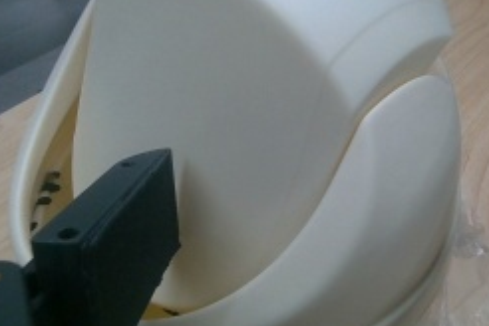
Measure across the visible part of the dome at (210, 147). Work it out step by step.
Actual size ≈ 12.0 cm
Endpoints: (22, 147), (458, 147)
Apparent size = 458 - 22 = 436 px
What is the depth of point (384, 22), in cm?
8.9
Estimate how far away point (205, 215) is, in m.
0.090
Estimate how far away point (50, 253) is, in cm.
6.1
